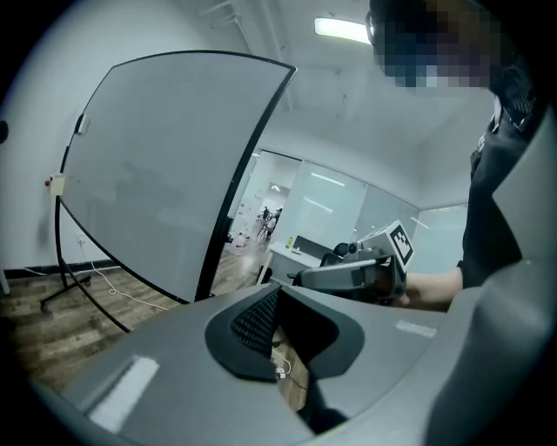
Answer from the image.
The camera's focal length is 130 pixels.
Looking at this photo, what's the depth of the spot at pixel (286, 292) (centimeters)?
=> 7.5
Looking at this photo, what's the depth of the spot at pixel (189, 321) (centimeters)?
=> 3.7
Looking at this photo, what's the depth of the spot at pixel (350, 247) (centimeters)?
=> 22.6
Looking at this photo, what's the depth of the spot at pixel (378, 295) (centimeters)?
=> 15.2
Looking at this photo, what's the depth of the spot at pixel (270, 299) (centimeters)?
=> 7.1
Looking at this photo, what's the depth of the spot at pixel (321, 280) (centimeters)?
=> 15.7
